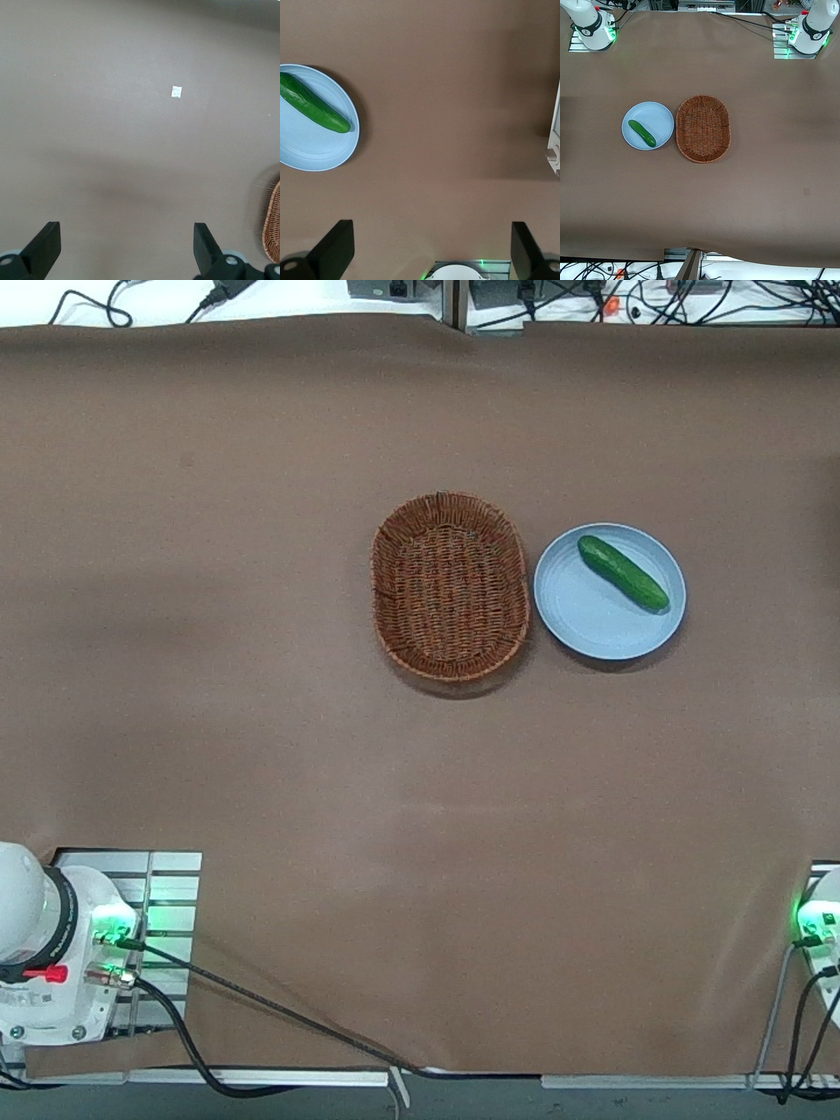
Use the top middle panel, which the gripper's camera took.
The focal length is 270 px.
How far must the end effector travel sideways and vertically to aim directly at the green cucumber at (x=311, y=102)?
Answer: 258 mm left and 61 mm up, roughly.
What depth does the camera see the green cucumber at (x=311, y=102) at?
Answer: Depth: 495 mm.
